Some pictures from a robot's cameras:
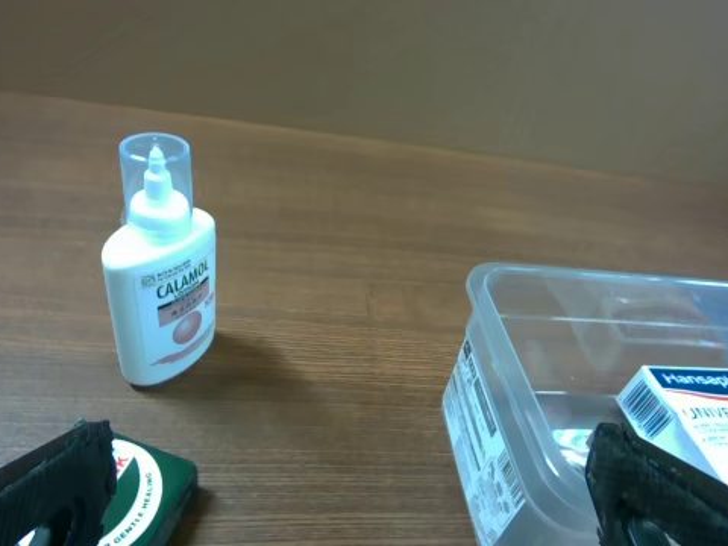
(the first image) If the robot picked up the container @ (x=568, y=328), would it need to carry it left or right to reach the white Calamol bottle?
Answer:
Left.
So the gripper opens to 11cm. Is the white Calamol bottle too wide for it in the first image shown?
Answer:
No.
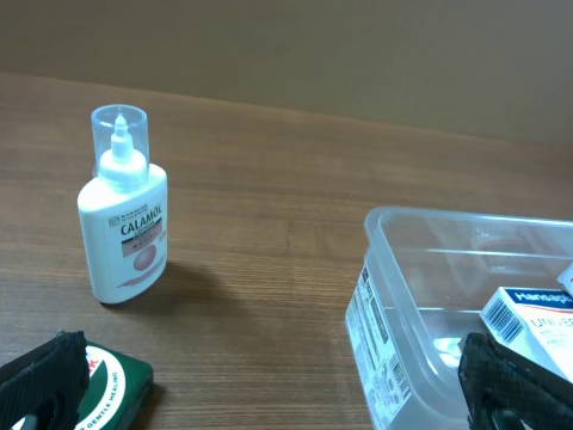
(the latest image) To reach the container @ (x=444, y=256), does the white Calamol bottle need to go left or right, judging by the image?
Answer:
Right.
